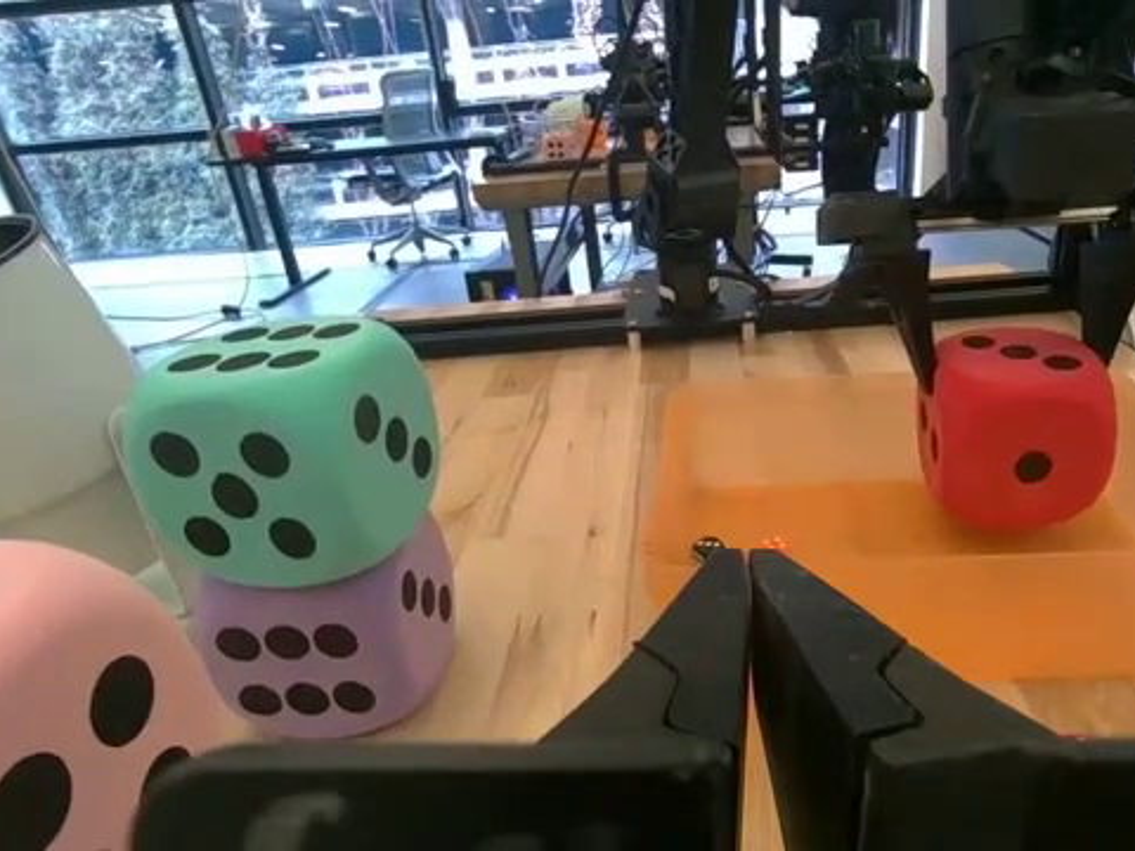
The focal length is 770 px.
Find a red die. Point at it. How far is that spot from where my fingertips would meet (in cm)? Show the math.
Where the fingertips would meet: at (754, 568), depth ≈ 11.0 cm
Red die: at (1017, 412), depth ≈ 34.9 cm
Forward = object depth − fingertip depth = 34.9 − 11.0 = 23.9 cm
Right of the fingertips ≈ 14.3 cm
Down from the fingertips ≈ -2.9 cm
Straight-line distance = √(forward² + right² + down²) = √(23.9² + 14.3² + (-2.9)²) = 28.0 cm
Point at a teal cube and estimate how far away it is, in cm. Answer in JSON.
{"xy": [282, 440], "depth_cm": 24.6}
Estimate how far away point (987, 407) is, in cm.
35.1
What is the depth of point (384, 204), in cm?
423.5
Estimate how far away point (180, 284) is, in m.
4.254
